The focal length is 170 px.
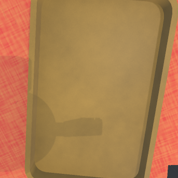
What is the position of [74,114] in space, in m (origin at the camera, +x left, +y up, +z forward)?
(0.019, -0.033, 0.224)

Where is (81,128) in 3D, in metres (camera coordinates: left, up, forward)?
(0.010, -0.052, 0.227)

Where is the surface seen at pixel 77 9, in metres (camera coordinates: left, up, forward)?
(0.013, 0.093, 0.204)

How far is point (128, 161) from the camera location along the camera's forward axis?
0.771 feet

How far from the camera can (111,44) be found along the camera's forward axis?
211 millimetres

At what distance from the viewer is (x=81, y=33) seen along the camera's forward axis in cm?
20.8

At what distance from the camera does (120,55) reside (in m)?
0.213

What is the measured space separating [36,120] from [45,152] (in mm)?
46

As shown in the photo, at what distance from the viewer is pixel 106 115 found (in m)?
0.225

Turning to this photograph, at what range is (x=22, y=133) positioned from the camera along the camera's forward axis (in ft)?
0.754

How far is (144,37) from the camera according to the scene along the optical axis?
210mm

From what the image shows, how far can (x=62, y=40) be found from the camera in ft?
0.685

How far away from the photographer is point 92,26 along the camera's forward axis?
0.679 feet
